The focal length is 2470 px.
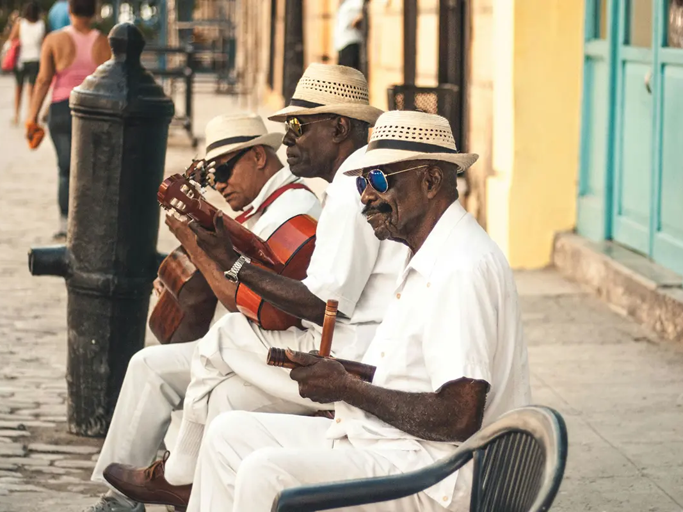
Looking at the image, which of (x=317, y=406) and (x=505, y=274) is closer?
(x=505, y=274)

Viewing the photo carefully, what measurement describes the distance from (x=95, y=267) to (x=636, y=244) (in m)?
5.00

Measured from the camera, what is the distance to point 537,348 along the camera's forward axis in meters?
12.6

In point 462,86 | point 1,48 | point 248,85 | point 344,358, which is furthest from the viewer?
point 1,48

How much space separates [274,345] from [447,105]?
11.0 m

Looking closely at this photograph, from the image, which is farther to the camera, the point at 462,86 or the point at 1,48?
the point at 1,48

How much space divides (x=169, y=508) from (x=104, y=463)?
0.32m

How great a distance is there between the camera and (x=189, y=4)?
64.1 metres

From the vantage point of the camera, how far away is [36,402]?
11632 mm

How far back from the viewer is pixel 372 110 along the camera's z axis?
837cm

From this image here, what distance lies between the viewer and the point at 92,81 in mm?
10236

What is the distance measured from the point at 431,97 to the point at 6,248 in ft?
12.1

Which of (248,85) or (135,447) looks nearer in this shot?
(135,447)

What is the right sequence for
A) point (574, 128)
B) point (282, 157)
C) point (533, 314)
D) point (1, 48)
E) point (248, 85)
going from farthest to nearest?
point (1, 48) > point (248, 85) > point (282, 157) > point (574, 128) > point (533, 314)

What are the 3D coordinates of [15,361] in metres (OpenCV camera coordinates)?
(-1.73, 0.56, 13.08)

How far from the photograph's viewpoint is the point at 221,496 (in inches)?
257

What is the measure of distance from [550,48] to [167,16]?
137 ft

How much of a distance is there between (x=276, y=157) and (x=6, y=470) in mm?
1776

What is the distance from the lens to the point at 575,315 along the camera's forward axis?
13.8m

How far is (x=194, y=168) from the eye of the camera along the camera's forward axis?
867 centimetres

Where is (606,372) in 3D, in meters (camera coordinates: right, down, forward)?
(1.24, 0.55, 11.60)

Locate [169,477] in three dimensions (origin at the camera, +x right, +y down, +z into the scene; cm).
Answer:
(-56, 73, 811)

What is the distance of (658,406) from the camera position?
10.5 metres
